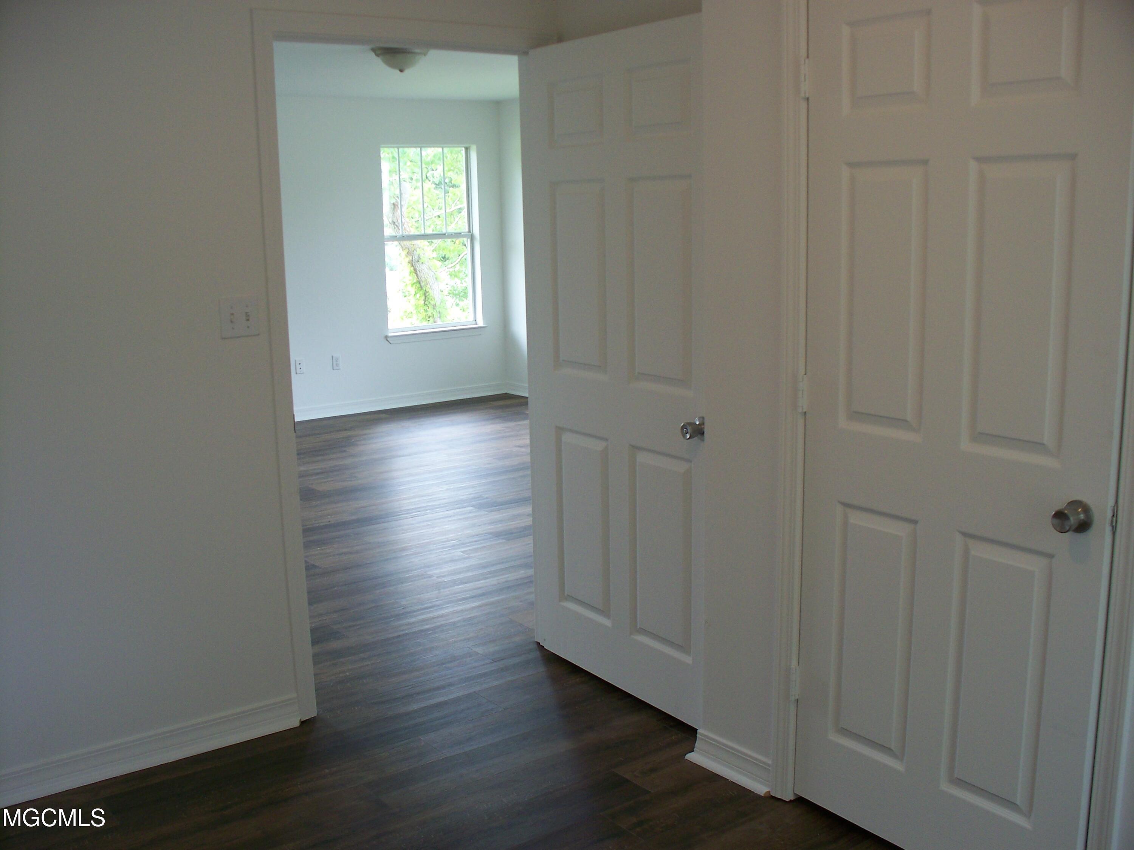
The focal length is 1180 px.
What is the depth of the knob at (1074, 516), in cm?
230.7
